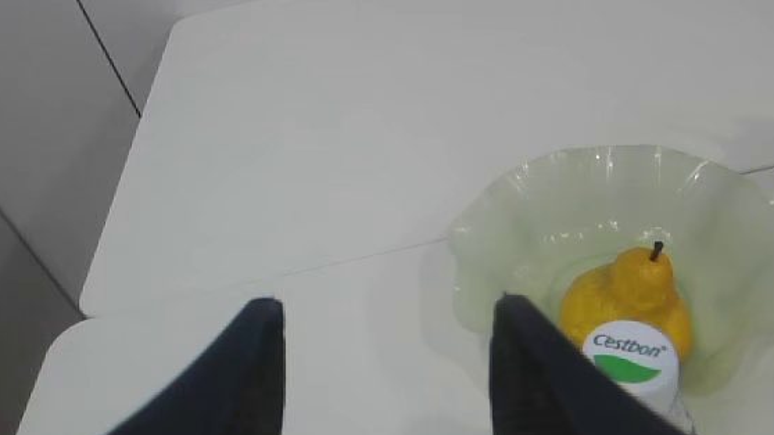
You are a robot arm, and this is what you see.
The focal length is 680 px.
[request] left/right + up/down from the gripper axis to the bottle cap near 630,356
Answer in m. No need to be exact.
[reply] Right 0.09m, then down 0.08m
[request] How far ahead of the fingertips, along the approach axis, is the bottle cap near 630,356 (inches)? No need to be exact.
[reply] 4in
